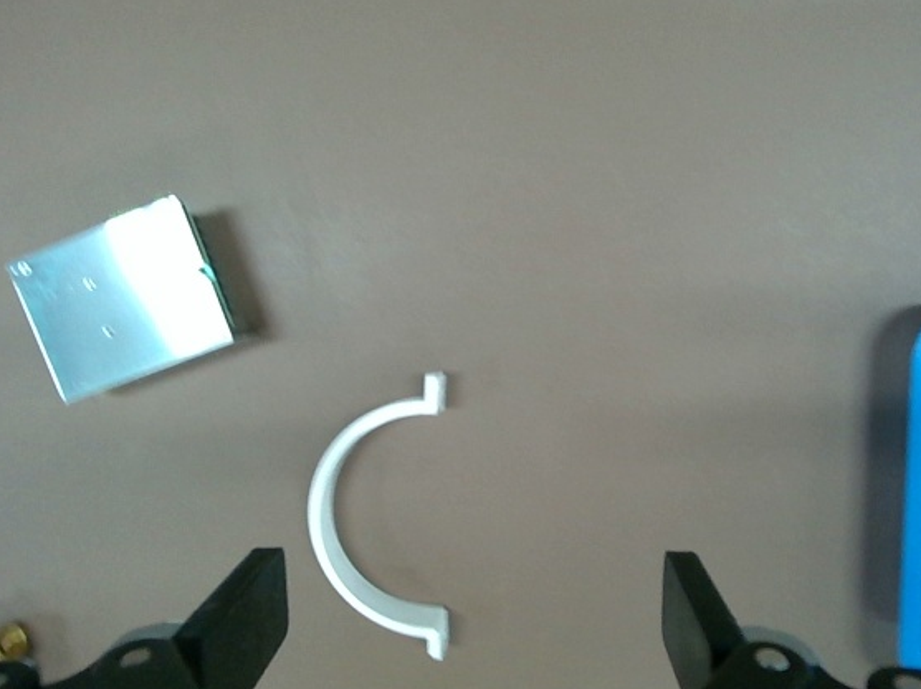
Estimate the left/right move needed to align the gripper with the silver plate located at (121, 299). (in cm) 25.0 centimeters left or so.
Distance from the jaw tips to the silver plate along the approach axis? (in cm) 26.2 centimeters or so.
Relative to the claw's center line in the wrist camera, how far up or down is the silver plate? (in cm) Target offset 6.9 centimeters up.
